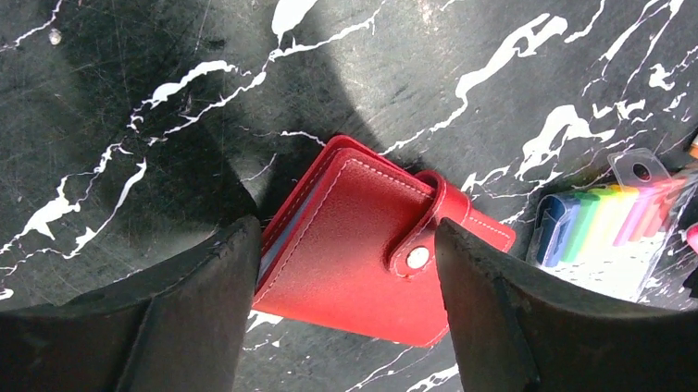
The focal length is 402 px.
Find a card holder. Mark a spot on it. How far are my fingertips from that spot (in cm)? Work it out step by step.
Where the fingertips would meet: at (345, 222), depth ~ 14.9 cm
Card holder: at (355, 254), depth ~ 14.6 cm
Ahead = object depth - fingertip depth = 14.6 - 14.9 = -0.3 cm
Right of the fingertips ~ 0.4 cm
Down from the fingertips ~ 1.1 cm
Straight-line distance = sqrt(ahead**2 + right**2 + down**2) = sqrt((-0.3)**2 + 0.4**2 + 1.1**2) = 1.2 cm
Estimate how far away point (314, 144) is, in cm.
14.2
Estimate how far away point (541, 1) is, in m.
0.15
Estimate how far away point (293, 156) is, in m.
0.14
